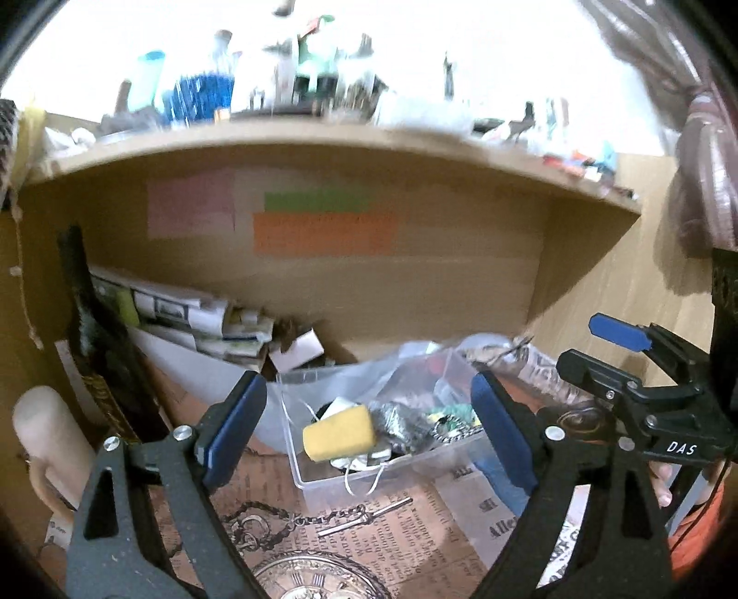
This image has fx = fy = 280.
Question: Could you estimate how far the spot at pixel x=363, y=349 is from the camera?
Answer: 481mm.

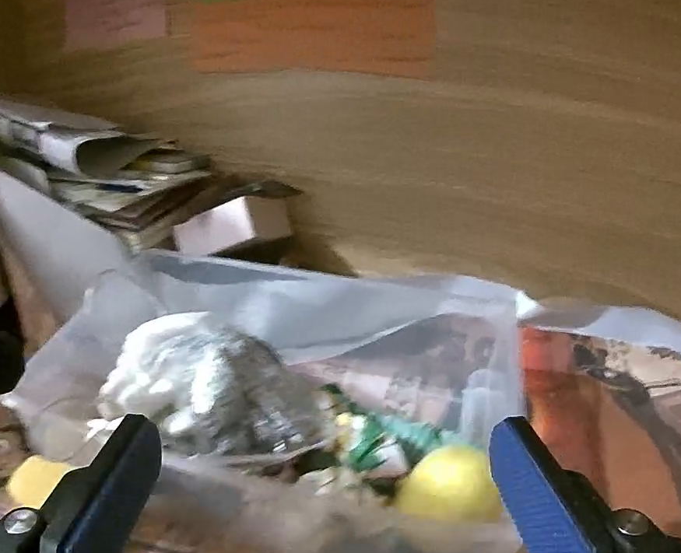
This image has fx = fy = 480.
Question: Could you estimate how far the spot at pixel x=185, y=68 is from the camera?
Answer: 385mm.

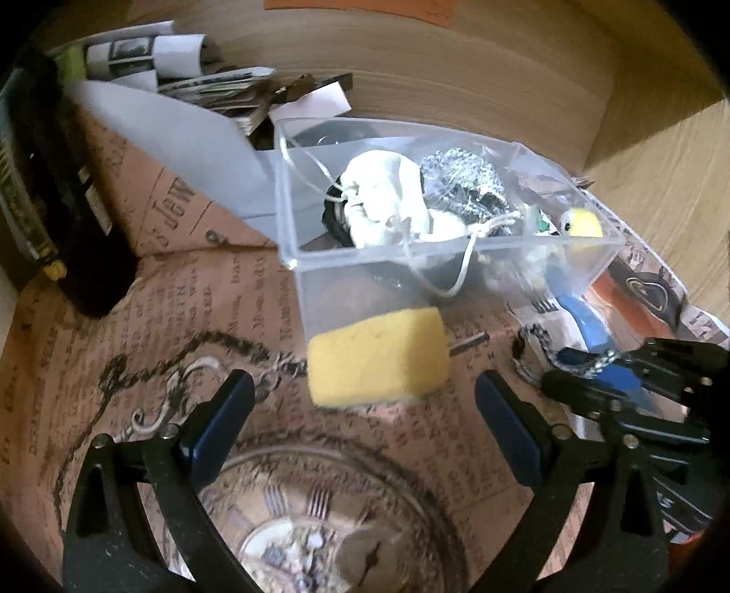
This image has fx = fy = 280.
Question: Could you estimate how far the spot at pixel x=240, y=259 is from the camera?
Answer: 179mm.

